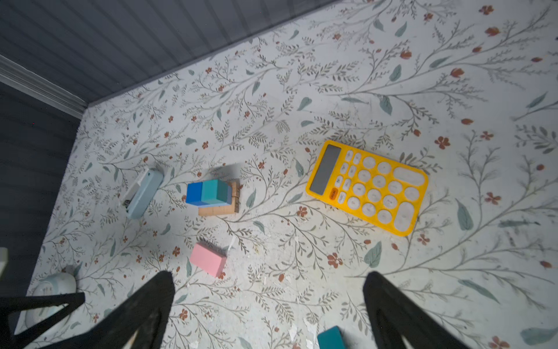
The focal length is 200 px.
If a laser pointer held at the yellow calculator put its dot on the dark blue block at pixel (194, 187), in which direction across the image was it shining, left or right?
Left
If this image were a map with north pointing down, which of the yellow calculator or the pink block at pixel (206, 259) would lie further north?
The pink block
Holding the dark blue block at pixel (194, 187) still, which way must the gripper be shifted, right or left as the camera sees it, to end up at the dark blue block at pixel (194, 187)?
Left
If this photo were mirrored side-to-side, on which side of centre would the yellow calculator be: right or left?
Left
